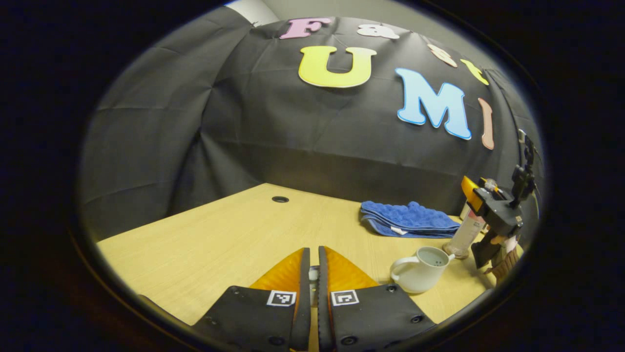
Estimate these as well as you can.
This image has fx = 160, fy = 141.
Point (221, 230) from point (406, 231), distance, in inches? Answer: About 17.9 in, straight-line.
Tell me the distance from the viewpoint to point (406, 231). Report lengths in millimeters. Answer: Approximately 354 mm.
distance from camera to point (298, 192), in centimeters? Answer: Somewhere near 66.2 cm.
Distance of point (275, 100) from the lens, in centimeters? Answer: About 58.7 cm from the camera.
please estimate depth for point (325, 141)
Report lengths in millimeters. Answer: Depth: 587 mm.
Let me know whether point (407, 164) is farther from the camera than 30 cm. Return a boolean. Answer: true
